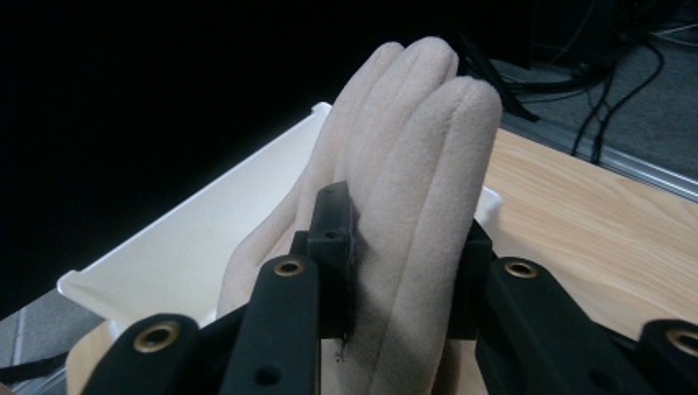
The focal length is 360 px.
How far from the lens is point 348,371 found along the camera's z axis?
0.271 ft

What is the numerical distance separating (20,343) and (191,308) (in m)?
1.631

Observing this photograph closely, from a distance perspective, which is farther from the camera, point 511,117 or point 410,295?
point 511,117

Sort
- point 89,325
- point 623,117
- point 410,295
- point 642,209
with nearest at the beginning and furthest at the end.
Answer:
point 410,295 < point 642,209 < point 623,117 < point 89,325

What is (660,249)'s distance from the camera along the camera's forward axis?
32.1 centimetres

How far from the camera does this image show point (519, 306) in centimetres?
6.0

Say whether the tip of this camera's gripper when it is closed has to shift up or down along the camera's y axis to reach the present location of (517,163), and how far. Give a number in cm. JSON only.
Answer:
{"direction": "up", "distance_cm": 4.7}

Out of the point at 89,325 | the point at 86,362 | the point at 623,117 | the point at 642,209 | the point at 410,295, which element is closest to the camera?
the point at 410,295

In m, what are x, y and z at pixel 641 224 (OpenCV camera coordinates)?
(0.281, 0.027, 0.341)

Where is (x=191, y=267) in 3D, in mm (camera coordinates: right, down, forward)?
(-157, 71, 359)

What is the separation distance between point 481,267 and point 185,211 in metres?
0.311

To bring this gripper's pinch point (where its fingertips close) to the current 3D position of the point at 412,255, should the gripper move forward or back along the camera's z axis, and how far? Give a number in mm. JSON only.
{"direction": "back", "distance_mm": 36}

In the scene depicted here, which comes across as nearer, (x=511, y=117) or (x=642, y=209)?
(x=642, y=209)

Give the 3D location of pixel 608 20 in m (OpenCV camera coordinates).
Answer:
(0.881, -0.599, 1.204)

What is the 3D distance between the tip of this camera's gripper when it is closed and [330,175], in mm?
24

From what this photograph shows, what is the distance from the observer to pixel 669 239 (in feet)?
1.065

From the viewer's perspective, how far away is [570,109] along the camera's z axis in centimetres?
134.2

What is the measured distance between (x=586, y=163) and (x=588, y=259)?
13.0cm

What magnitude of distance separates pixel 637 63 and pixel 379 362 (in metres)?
1.844

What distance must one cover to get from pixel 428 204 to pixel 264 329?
0.040 m

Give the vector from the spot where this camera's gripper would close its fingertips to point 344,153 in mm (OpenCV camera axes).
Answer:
(-10, -21, 9)

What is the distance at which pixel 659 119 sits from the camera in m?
1.204

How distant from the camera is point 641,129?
1.197 meters

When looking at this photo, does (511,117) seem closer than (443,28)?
No

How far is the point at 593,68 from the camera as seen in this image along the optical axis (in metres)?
1.408

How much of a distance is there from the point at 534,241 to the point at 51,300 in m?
1.936

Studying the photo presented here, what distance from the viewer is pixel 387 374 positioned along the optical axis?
7.8cm
